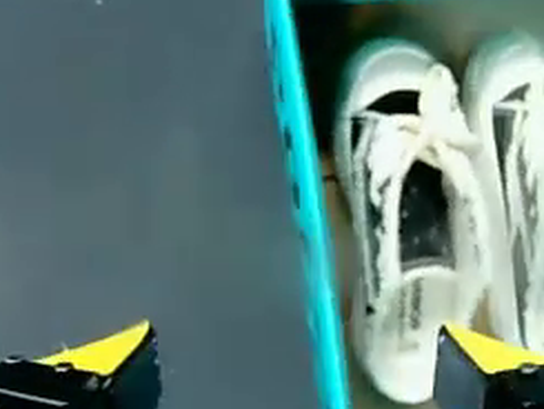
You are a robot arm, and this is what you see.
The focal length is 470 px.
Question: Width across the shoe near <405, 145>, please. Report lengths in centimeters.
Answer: around 8.2 cm

